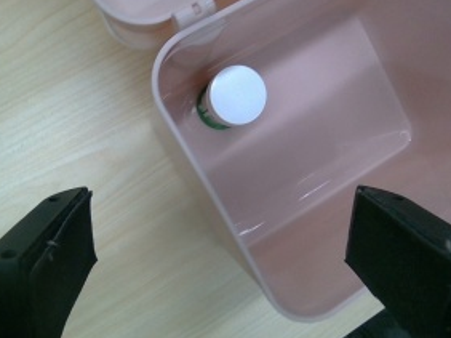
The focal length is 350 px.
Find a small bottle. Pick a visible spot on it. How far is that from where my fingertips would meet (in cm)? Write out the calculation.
Where the fingertips would meet: pixel (216, 207), depth: about 11.4 cm
Small bottle: pixel (232, 100), depth: about 23.5 cm
Ahead = object depth - fingertip depth = 23.5 - 11.4 = 12.1 cm
Right of the fingertips: about 2.1 cm
Down from the fingertips: about -6.5 cm
Distance = sqrt(ahead^2 + right^2 + down^2) = sqrt(12.1^2 + 2.1^2 + (-6.5)^2) = 13.9 cm
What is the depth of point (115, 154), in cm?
28.1
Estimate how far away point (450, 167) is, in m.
0.248
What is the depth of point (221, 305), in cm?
30.2
